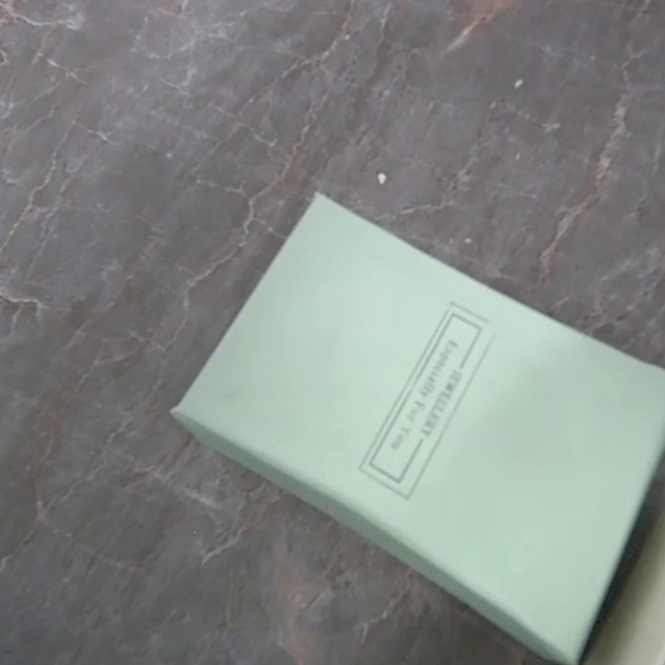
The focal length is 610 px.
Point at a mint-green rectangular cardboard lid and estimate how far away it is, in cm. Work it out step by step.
Position in the image: (475, 433)
Opposite edges: (231, 324), (631, 526)
Apparent span = √((631 − 231)² + (526 − 324)²) = 448 px
Actual span ≈ 7.9 cm
Depth = focal length × actual span / apparent span = 610 × 7.9 / 448 = 10.8 cm
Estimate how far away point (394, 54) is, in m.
0.173
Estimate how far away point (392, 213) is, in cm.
15.6
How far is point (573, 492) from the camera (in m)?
0.103
